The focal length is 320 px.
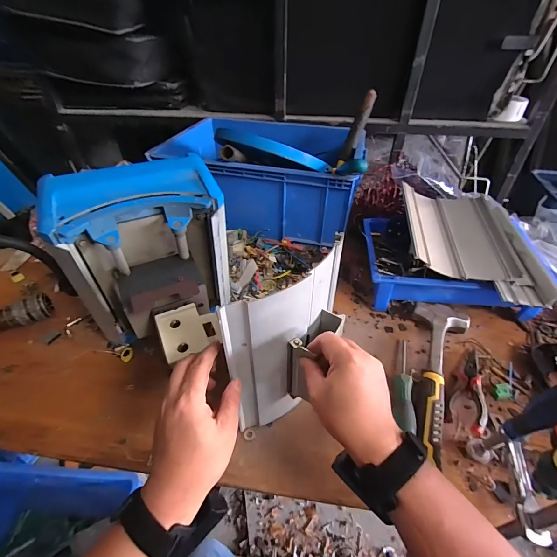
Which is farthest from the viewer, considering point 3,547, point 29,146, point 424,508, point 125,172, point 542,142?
point 542,142

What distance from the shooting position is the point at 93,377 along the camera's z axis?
19.81 inches

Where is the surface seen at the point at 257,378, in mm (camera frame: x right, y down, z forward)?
(-25, 118, 374)

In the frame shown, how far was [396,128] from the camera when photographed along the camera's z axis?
0.919m

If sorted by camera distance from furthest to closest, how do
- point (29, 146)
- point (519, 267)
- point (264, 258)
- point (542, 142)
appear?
point (542, 142) → point (29, 146) → point (264, 258) → point (519, 267)

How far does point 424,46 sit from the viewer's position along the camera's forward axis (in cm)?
79.3

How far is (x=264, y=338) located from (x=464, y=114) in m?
0.948

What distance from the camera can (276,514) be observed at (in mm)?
929

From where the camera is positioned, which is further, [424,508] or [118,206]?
[118,206]

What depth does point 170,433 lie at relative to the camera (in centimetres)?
27.6

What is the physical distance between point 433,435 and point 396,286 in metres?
0.244

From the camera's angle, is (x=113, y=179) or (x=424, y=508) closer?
(x=424, y=508)

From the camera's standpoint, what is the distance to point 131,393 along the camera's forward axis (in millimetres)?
490

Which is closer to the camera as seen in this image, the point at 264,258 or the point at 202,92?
the point at 264,258

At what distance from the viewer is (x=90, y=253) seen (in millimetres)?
413

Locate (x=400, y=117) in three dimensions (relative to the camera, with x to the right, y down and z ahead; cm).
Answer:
(34.8, -46.0, 90.1)

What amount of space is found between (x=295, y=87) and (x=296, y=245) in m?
0.493

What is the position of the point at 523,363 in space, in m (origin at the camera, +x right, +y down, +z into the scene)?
(0.400, 0.139, 0.516)

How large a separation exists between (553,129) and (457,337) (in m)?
1.373

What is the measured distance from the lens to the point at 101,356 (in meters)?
0.526

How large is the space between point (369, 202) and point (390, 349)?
0.353 meters

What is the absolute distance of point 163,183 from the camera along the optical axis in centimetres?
43.6

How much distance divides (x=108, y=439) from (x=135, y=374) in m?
0.100
